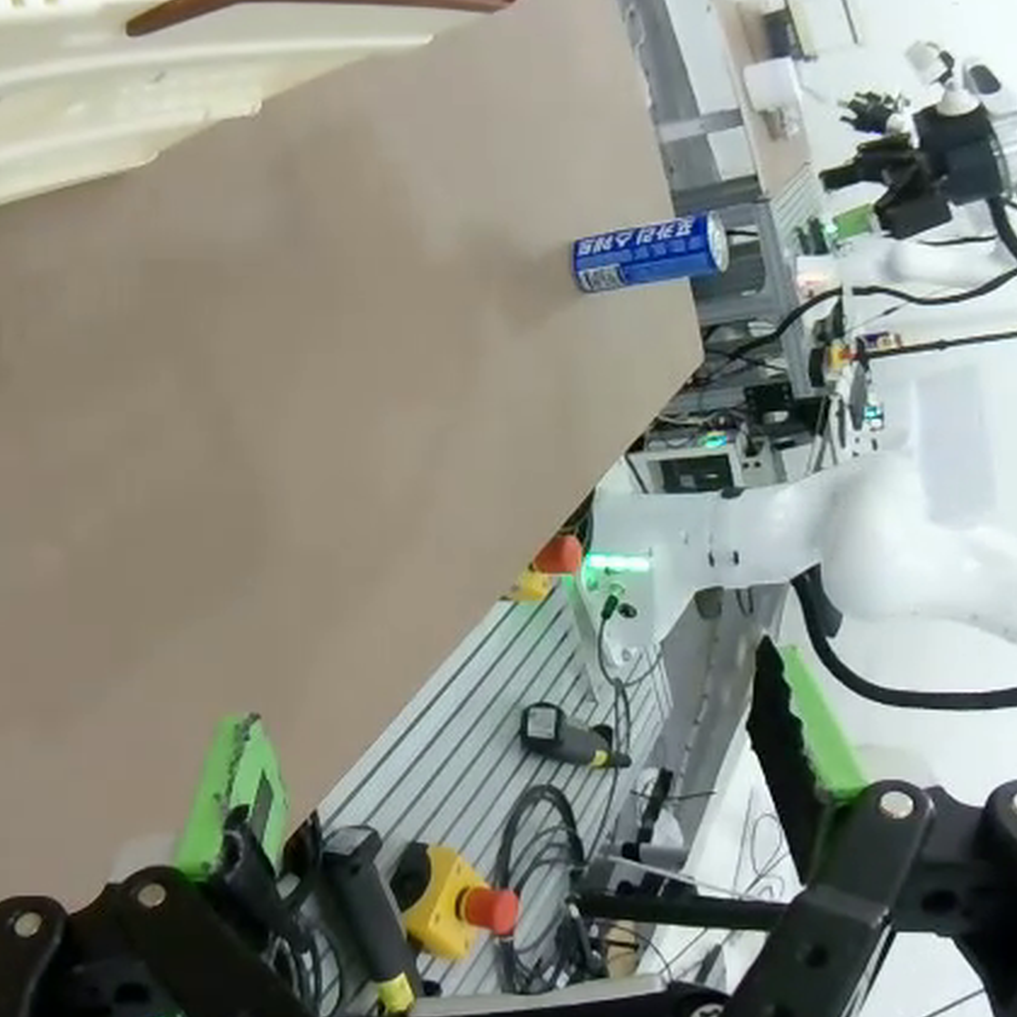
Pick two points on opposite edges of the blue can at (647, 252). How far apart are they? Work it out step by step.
Actual span ≈ 13.3 cm
Edges: (575, 263), (726, 242)
Span in the image = √((726 − 575)² + (263 − 242)²) = 152 px
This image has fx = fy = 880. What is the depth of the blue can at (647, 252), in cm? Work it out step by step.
Distance from the camera = focal length × actual span / span in the image = 880 × 13.3 / 152 = 77.0 cm
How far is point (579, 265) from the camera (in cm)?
75.3
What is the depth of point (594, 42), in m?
0.865
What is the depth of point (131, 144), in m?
0.320
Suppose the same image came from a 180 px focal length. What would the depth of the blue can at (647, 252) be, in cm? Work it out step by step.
Distance from the camera = focal length × actual span / span in the image = 180 × 13.3 / 152 = 15.8 cm
